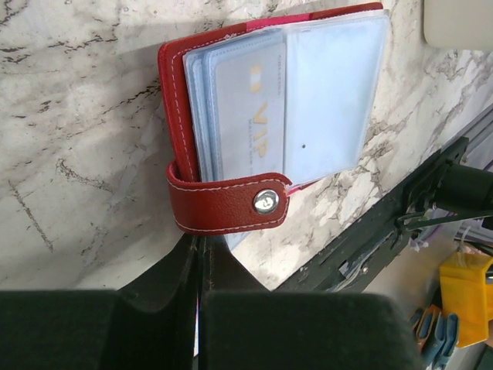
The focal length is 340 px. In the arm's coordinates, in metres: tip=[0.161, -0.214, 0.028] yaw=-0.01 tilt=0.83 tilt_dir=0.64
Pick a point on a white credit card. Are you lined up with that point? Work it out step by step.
White credit card: at (250, 75)
Spot straight below the gripper: (175, 215)
Gap right in the picture ~ 0.020 m
Gap up in the picture ~ 0.066 m
Picture right, in the arm's axes = (cos(yaw), sin(yaw)) = (cos(-0.01), sin(-0.01)) = (1.000, -0.010)
Picture up, in the arm's axes = (-sin(yaw), cos(yaw)) = (0.010, 1.000)
Move = gap right * picture right + gap up * picture up = 0.020 * (1.000, -0.010) + 0.066 * (0.010, 1.000) = (0.021, 0.066) m
Target = tip + move = (0.161, -0.214) + (0.021, 0.066) = (0.182, -0.148) m
Distance to move = sqrt(0.021**2 + 0.066**2) = 0.069 m
Lined up (within 0.02 m)? 0.069 >= 0.02, so no
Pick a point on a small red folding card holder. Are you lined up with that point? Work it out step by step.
Small red folding card holder: at (214, 210)
Spot straight below the gripper: (175, 215)
Gap right in the picture ~ -0.014 m, ignoring height (the point only appears right of the landing spot because of the viewpoint)
Gap up in the picture ~ 0.025 m
Picture right, in the arm's axes = (cos(yaw), sin(yaw)) = (cos(-0.01), sin(-0.01)) = (1.000, -0.010)
Picture up, in the arm's axes = (-sin(yaw), cos(yaw)) = (0.010, 1.000)
Move = gap right * picture right + gap up * picture up = -0.014 * (1.000, -0.010) + 0.025 * (0.010, 1.000) = (-0.014, 0.025) m
Target = tip + move = (0.161, -0.214) + (-0.014, 0.025) = (0.147, -0.189) m
Distance to move = sqrt((-0.014)**2 + 0.025**2) = 0.029 m
Lined up (within 0.02 m)? 0.029 >= 0.02, so no
